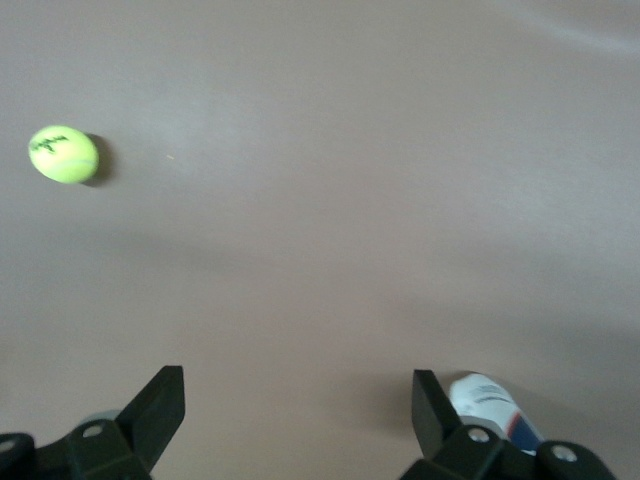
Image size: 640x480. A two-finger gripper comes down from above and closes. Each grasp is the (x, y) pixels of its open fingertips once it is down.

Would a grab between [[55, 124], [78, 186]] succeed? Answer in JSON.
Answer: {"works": true}

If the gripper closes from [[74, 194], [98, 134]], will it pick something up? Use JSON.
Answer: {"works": false, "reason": "slips"}

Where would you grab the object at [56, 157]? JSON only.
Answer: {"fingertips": [[68, 190], [69, 119]]}

